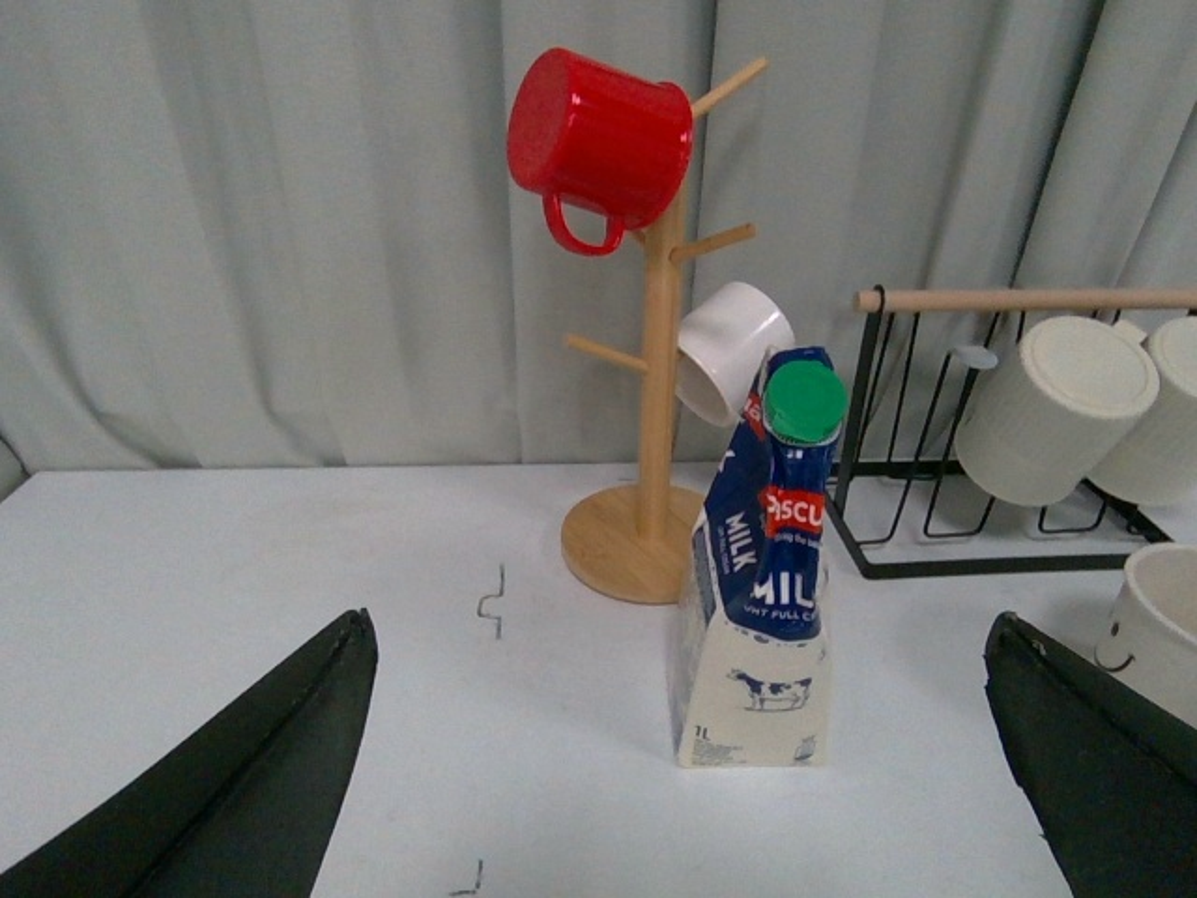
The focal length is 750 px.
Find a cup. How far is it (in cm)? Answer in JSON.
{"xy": [601, 139], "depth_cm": 33.7}
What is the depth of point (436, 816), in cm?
35.3
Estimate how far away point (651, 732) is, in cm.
39.6
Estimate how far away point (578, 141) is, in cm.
33.4
